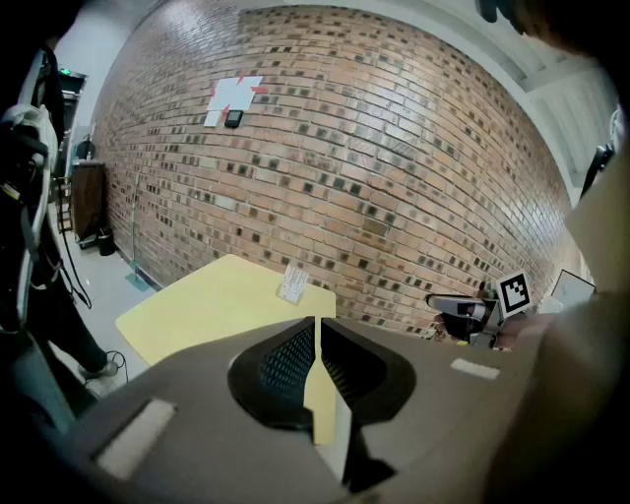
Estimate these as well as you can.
Operator: Can the camera see the desk right now?
Robot: Yes
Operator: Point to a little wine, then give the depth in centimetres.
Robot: I don't see a little wine.
Operator: What is the distance between the camera and the spot at pixel (283, 111)? Use a full sentence.
Robot: Along the camera's viewing axis, the spot at pixel (283, 111) is 52 centimeters out.
Operator: Where in the image can you see a card?
Robot: (292, 283)
